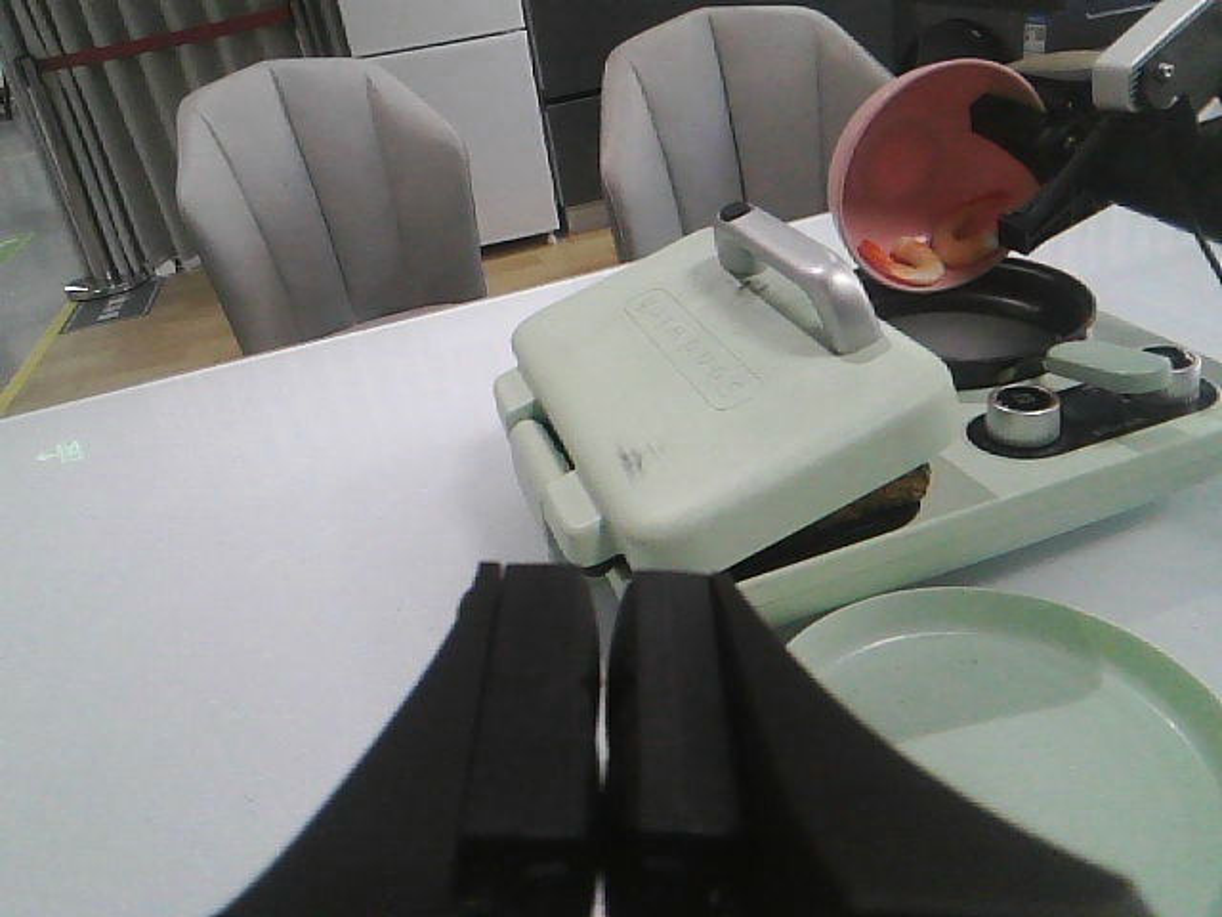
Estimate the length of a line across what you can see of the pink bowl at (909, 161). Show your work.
Actual size ≈ 11.7 cm
Opposite edges: (829, 169), (1035, 179)
Apparent size = √((1035 - 829)² + (179 - 169)²) = 206 px
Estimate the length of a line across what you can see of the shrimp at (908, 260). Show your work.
Actual size ≈ 5.0 cm
Opposite edges: (863, 260), (942, 260)
Apparent size = 942 - 863 = 79 px
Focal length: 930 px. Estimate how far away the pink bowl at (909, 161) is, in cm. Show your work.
Depth = focal length × actual size / apparent size = 930 × 11.7 / 206 = 52.8 cm
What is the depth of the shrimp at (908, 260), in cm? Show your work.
Depth = focal length × actual size / apparent size = 930 × 5.0 / 79 = 58.9 cm
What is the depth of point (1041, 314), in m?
0.586
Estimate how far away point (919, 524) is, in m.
0.426
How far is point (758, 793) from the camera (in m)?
0.076
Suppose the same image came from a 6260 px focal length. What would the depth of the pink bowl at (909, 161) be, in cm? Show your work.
Depth = focal length × actual size / apparent size = 6260 × 11.7 / 206 = 355.5 cm
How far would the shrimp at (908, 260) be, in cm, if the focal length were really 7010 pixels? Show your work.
Depth = focal length × actual size / apparent size = 7010 × 5.0 / 79 = 443.7 cm
